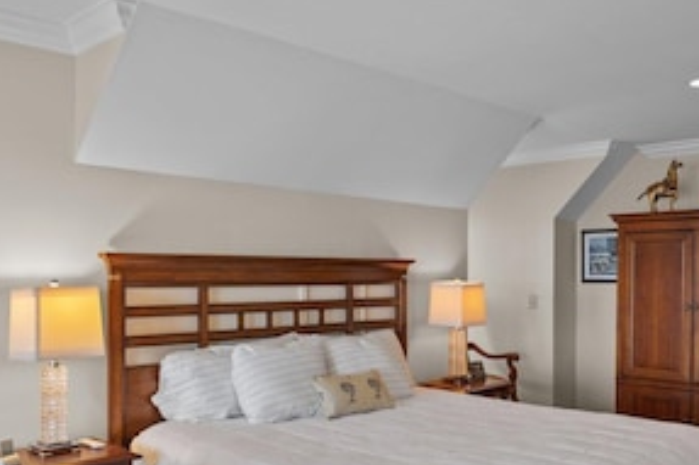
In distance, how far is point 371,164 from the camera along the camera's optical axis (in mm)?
4613

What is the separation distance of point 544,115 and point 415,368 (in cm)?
191

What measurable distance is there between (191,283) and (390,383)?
1218mm

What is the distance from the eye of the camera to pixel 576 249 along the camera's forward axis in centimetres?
614

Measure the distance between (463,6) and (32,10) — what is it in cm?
177

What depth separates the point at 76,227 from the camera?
3452 millimetres

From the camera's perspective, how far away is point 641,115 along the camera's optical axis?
15.7ft

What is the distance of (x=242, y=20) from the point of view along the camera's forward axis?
322 cm

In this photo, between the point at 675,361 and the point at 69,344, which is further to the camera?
the point at 675,361

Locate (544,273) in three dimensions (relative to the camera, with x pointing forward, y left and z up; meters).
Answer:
(5.93, -1.58, -0.35)

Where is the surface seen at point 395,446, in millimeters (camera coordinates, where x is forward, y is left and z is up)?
(2973, -192, -885)

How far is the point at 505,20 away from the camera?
3.16 meters

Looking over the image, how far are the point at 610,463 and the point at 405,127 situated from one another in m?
2.46

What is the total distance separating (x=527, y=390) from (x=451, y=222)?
5.49ft

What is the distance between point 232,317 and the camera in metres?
4.02

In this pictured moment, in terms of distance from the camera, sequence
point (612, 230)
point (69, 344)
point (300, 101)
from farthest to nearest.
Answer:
point (612, 230)
point (300, 101)
point (69, 344)

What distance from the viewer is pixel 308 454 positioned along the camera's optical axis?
285cm

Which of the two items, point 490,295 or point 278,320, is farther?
point 490,295

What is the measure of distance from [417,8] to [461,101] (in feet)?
4.77

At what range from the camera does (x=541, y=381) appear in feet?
19.5

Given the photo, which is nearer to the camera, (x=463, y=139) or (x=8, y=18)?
(x=8, y=18)

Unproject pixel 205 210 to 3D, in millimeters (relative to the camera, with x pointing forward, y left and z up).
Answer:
(3961, 755, 104)

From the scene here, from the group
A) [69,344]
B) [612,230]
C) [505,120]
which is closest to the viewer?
[69,344]
